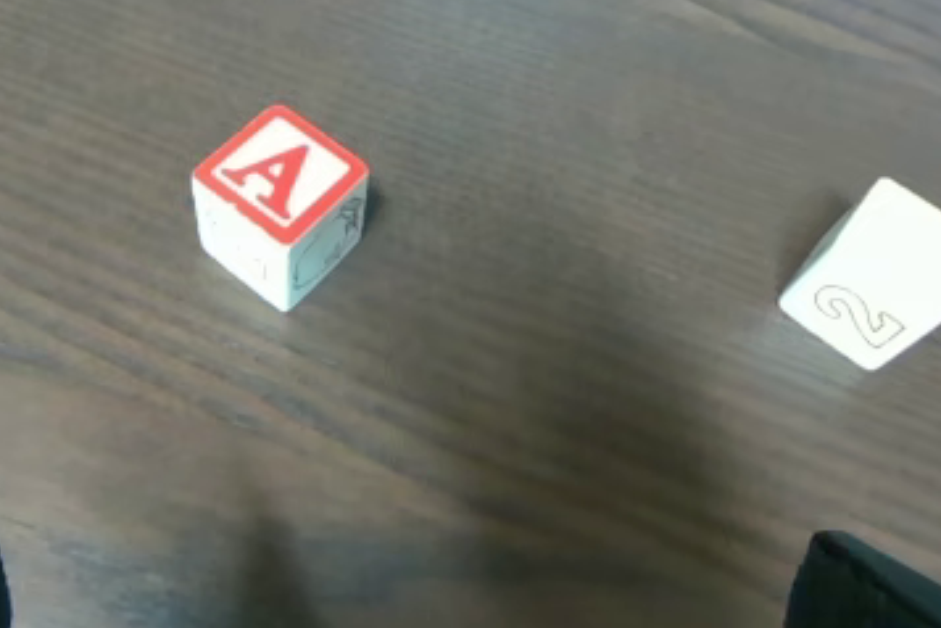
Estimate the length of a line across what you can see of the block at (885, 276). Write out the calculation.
Actual size ≈ 4.1 cm
Edges: (836, 346), (934, 209)
Apparent size = √((934 - 836)² + (346 - 209)²) = 168 px
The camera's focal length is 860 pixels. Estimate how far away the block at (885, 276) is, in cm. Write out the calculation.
Depth = focal length · actual size / apparent size = 860 · 4.1 / 168 = 21.0 cm
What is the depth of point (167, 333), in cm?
20.6
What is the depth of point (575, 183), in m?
0.242
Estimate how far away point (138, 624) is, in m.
0.173
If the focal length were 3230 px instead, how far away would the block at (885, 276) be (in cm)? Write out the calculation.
Depth = focal length · actual size / apparent size = 3230 · 4.1 / 168 = 78.8 cm
